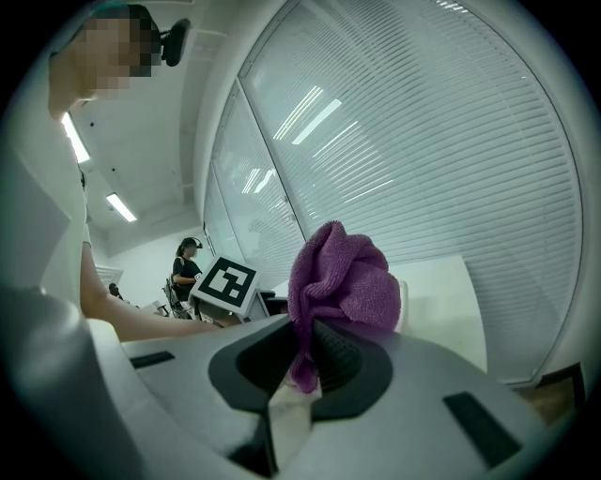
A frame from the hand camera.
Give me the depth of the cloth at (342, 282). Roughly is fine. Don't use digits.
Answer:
Four inches.
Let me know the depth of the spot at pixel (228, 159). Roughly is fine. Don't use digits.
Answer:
Forty-five inches.
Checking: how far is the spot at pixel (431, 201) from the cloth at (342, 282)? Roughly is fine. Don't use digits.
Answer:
Seventeen inches.
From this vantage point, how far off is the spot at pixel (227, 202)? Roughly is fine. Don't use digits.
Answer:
Fifty-eight inches.
